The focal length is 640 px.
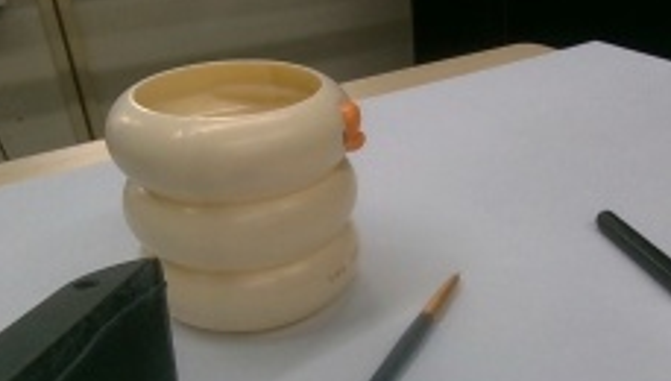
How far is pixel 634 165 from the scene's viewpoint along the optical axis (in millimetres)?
419

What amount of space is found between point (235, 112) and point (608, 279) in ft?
0.669

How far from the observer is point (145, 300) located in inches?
3.38

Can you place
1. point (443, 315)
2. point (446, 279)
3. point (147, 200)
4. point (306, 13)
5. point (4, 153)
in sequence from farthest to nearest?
point (306, 13)
point (4, 153)
point (446, 279)
point (443, 315)
point (147, 200)

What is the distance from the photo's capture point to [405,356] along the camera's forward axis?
0.860ft

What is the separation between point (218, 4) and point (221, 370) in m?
1.487

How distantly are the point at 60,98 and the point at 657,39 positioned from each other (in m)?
1.255

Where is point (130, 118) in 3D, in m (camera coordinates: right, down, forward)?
(-0.077, -0.027, 0.256)

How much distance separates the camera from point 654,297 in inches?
11.43

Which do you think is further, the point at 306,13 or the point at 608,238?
the point at 306,13

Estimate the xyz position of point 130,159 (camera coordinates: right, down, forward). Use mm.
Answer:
(-77, -11, 256)

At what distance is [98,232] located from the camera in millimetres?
375

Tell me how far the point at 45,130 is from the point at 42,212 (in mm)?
1192

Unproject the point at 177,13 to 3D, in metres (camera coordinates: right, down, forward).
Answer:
(-0.366, -0.415, 1.589)

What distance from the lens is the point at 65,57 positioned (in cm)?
146.7

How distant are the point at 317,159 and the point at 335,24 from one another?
65.56 inches

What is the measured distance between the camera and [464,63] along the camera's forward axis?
2.353ft

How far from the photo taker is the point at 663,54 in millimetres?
1161

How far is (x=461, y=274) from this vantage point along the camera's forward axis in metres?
0.317

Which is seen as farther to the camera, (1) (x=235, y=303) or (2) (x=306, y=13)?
(2) (x=306, y=13)

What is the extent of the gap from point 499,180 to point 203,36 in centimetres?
136.0

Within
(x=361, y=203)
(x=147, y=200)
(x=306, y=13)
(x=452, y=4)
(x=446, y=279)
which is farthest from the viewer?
(x=306, y=13)

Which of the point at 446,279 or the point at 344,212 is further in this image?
the point at 446,279
